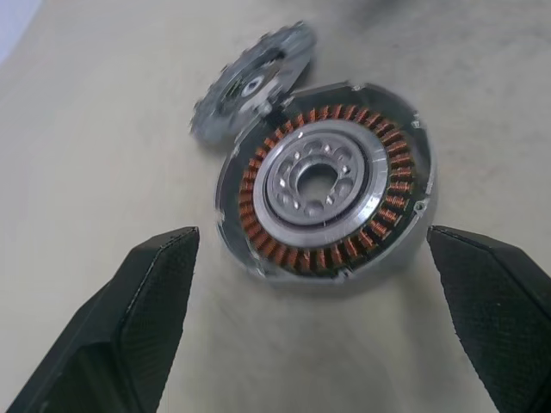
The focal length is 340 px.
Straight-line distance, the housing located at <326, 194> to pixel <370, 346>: 7 cm.
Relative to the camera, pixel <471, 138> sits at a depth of 15 cm.
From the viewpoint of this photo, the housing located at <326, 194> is 16 cm away.
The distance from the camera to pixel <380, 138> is 14 cm.
